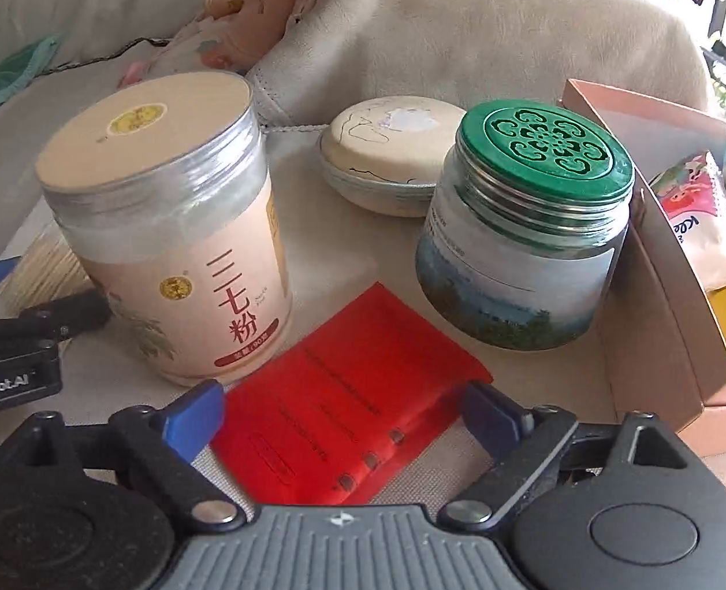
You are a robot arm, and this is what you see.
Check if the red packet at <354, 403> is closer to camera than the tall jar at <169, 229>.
No

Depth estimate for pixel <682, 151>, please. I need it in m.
0.222

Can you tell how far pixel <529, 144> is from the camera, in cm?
13.2

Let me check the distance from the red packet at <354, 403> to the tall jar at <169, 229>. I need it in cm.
9.1

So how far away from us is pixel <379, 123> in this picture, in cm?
21.7

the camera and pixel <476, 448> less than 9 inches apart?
Yes

